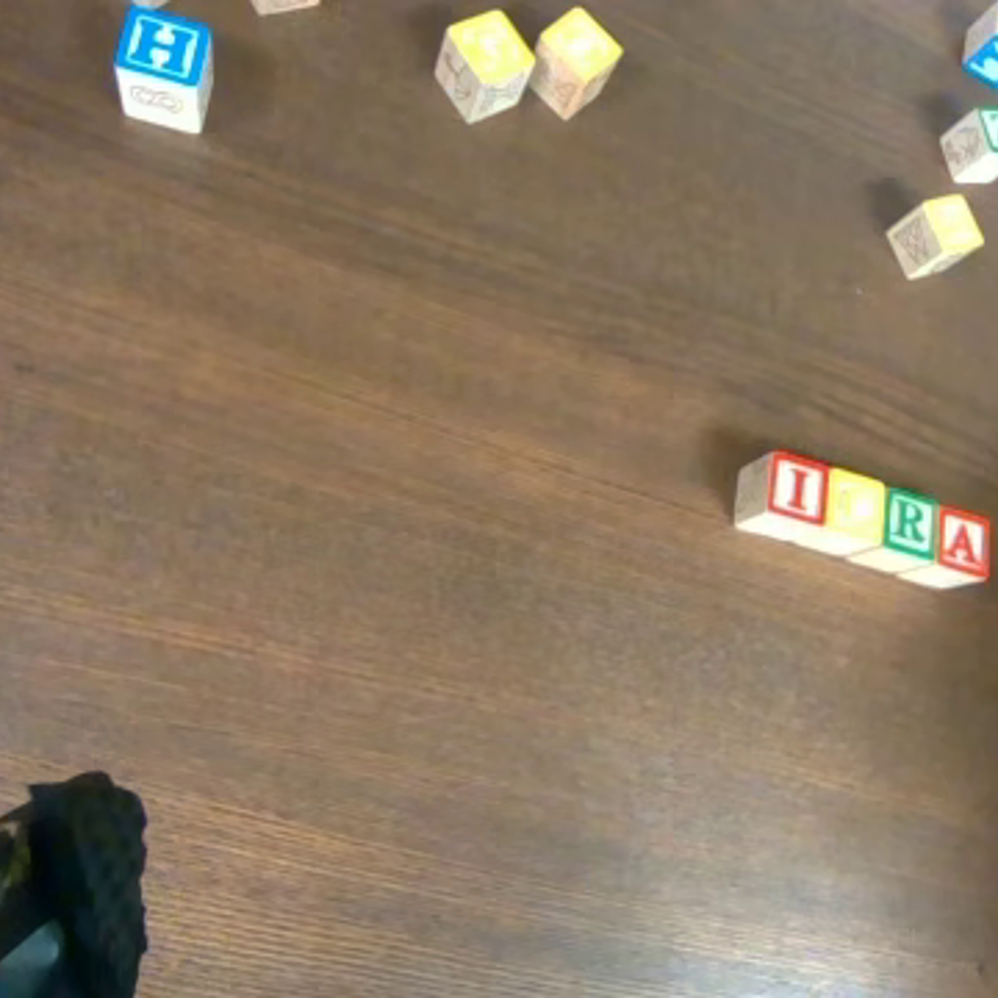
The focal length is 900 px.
Query: Is the yellow block at [503, 54] at a distance of less than 8 in from the tips of the gripper fingers?
Result: no
